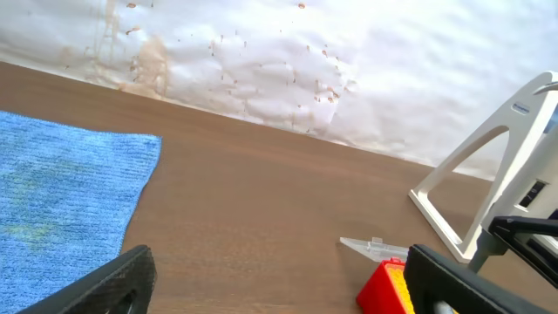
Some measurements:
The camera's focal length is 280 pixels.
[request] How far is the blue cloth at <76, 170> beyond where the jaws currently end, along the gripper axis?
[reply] 20.4cm
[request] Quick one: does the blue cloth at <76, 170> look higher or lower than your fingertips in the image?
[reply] Higher
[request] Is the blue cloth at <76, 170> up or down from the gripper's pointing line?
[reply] Down
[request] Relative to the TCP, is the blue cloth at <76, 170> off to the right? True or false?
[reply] False
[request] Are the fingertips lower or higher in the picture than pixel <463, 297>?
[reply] Higher
